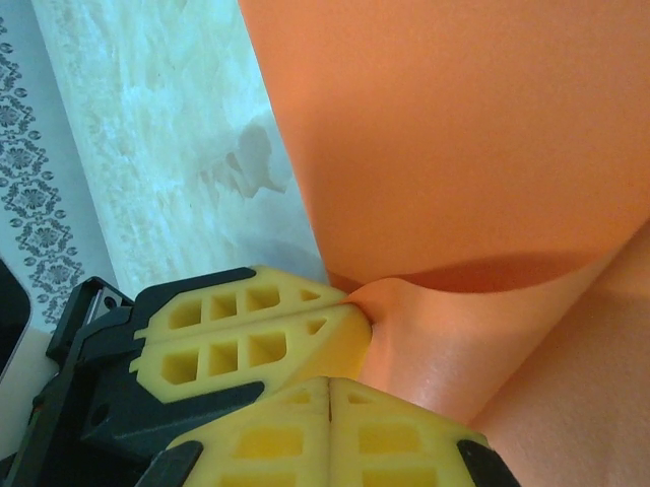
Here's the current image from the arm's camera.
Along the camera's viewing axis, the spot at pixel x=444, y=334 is ninety-eight millimetres out.
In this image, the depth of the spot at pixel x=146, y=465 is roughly one hundred eight millimetres.
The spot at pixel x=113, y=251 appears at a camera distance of five hundred thirty-five millimetres.
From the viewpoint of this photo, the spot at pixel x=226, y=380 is one hundred two millimetres away.
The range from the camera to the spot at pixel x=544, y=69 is sixty-seven millimetres.
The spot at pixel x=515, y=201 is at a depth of seventy-eight millimetres.
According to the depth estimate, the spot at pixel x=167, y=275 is three hundred thirty millimetres from the camera.
